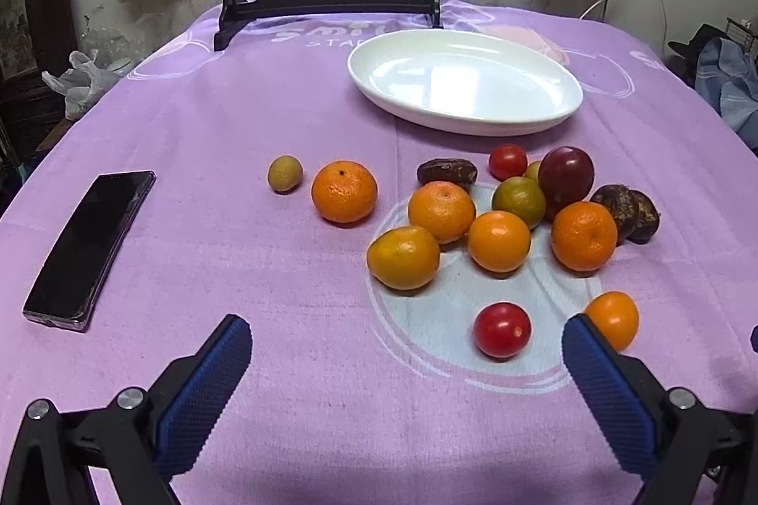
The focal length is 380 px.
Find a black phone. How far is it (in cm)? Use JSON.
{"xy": [89, 239], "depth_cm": 22.2}
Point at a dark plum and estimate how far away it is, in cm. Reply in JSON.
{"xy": [566, 175], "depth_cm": 23.2}
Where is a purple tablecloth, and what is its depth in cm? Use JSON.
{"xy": [288, 392], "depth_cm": 17.2}
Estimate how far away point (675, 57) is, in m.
1.10
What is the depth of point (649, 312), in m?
0.21
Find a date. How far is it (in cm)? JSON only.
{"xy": [446, 172], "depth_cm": 25.8}
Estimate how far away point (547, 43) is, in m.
0.52
